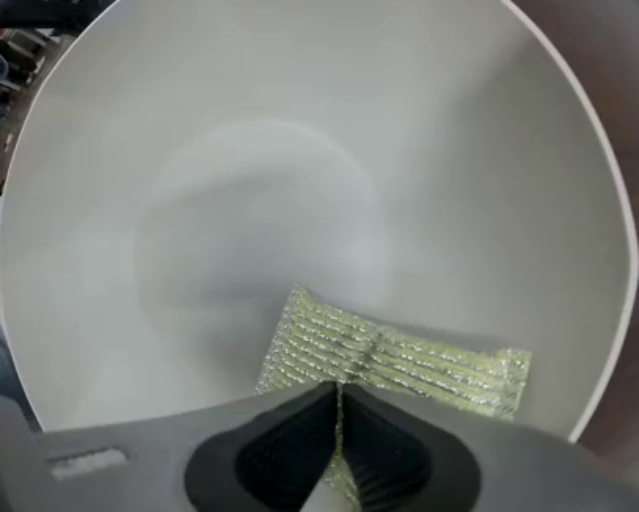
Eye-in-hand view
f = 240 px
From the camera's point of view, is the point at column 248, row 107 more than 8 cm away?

Yes.

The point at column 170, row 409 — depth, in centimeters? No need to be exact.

That's 16 cm.

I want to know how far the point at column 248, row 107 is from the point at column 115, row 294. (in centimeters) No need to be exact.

17 cm or so.

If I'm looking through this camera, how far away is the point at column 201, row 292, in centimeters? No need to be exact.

Approximately 16 cm.

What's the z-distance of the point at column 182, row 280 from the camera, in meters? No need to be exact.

The depth is 0.16 m.

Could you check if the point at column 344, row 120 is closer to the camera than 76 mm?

No.

